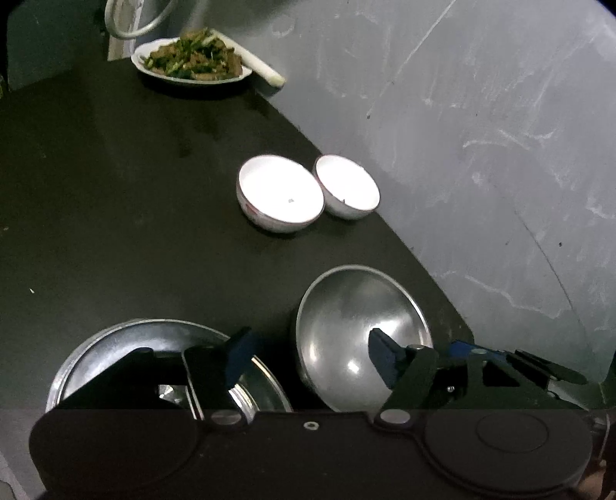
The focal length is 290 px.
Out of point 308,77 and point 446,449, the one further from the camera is point 308,77.
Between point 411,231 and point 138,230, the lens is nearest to point 138,230.
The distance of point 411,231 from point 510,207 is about 13.8cm.
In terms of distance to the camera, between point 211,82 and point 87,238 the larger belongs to point 211,82.
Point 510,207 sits 26.4cm from the camera.
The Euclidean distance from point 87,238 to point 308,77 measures 35.1cm.
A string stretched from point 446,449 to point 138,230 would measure 25.9cm.
